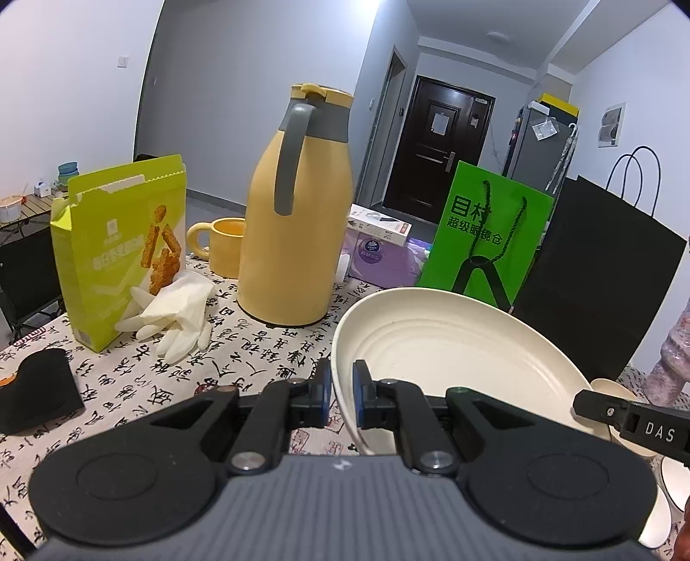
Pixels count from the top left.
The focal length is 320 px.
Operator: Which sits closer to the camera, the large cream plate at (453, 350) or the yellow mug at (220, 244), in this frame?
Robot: The large cream plate
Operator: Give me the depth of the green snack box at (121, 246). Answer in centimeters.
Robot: 30.7 cm
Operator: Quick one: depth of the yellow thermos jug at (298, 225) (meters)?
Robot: 0.379 m
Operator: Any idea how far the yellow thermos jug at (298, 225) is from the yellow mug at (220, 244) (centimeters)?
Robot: 19.3 cm
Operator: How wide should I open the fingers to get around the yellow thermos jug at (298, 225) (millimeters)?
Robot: 133 mm
